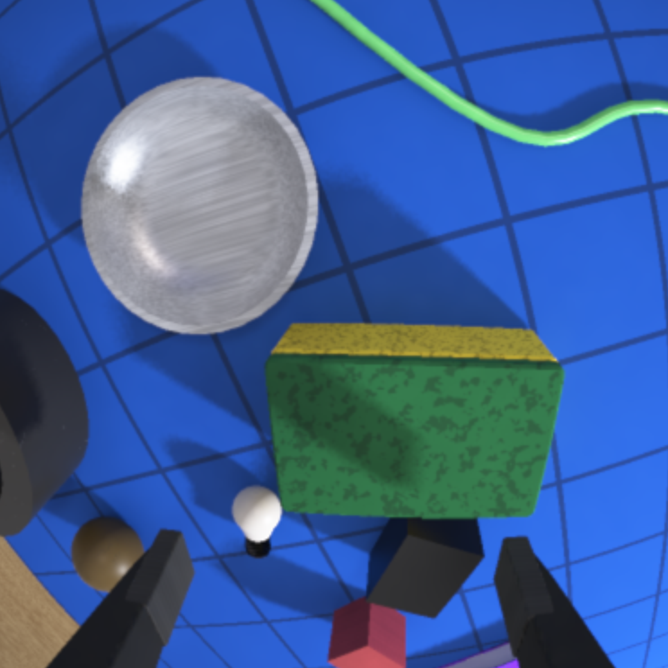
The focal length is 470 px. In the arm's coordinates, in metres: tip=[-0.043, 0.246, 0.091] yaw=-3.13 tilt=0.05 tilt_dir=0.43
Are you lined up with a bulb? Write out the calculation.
Bulb: at (257, 518)
Going straight down, the gripper lands at: (355, 458)
Error right in the picture ≈ -0.039 m
Error up in the picture ≈ -0.018 m
Picture right, in the arm's axes = (cos(yaw), sin(yaw)) = (cos(-3.13), sin(-3.13)) = (-1.000, -0.012)
Picture up, in the arm's axes = (-sin(yaw), cos(yaw)) = (0.012, -1.000)
Move = error right · picture right + error up · picture up = -0.039 · (-1.000, -0.012) + (-0.018) · (0.012, -1.000) = (0.039, 0.018) m
Target = tip + move = (-0.043, 0.246) + (0.039, 0.018) = (-0.004, 0.264) m
Length of the move = √(0.039² + 0.018²) = 0.043 m
Lined up (within 0.02 m)? 0.043 ≥ 0.02, so no
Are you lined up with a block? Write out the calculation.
Block: at (422, 562)
Going straight down, the gripper lands at: (355, 458)
Error right in the picture ≈ 0.029 m
Error up in the picture ≈ -0.029 m
Picture right, in the arm's axes = (cos(yaw), sin(yaw)) = (cos(-3.13), sin(-3.13)) = (-1.000, -0.012)
Picture up, in the arm's axes = (-sin(yaw), cos(yaw)) = (0.012, -1.000)
Move = error right · picture right + error up · picture up = 0.029 · (-1.000, -0.012) + (-0.029) · (0.012, -1.000) = (-0.029, 0.029) m
Target = tip + move = (-0.043, 0.246) + (-0.029, 0.029) = (-0.072, 0.275) m
Length of the move = √((-0.029)² + 0.029²) = 0.041 m
Lined up (within 0.02 m)? 0.041 ≥ 0.02, so no
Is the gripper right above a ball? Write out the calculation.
Ball: at (105, 552)
Going straight down, the gripper lands at: (355, 458)
Error right in the picture ≈ -0.118 m
Error up in the picture ≈ -0.042 m
Picture right, in the arm's axes = (cos(yaw), sin(yaw)) = (cos(-3.13), sin(-3.13)) = (-1.000, -0.012)
Picture up, in the arm's axes = (-sin(yaw), cos(yaw)) = (0.012, -1.000)
Move = error right · picture right + error up · picture up = -0.118 · (-1.000, -0.012) + (-0.042) · (0.012, -1.000) = (0.117, 0.043) m
Target = tip + move = (-0.043, 0.246) + (0.117, 0.043) = (0.074, 0.289) m
Length of the move = √(0.117² + 0.043²) = 0.125 m
Lined up (within 0.02 m)? 0.125 ≥ 0.02, so no
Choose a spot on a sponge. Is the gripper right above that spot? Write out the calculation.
Sponge: at (412, 419)
Going straight down, the gripper lands at: (355, 458)
Error right in the picture ≈ 0.020 m
Error up in the picture ≈ 0.041 m
Picture right, in the arm's axes = (cos(yaw), sin(yaw)) = (cos(-3.13), sin(-3.13)) = (-1.000, -0.012)
Picture up, in the arm's axes = (-sin(yaw), cos(yaw)) = (0.012, -1.000)
Move = error right · picture right + error up · picture up = 0.020 · (-1.000, -0.012) + 0.041 · (0.012, -1.000) = (-0.020, -0.041) m
Target = tip + move = (-0.043, 0.246) + (-0.020, -0.041) = (-0.063, 0.205) m
Length of the move = √((-0.020)² + (-0.041)²) = 0.046 m
Lined up (within 0.02 m)? 0.046 ≥ 0.02, so no
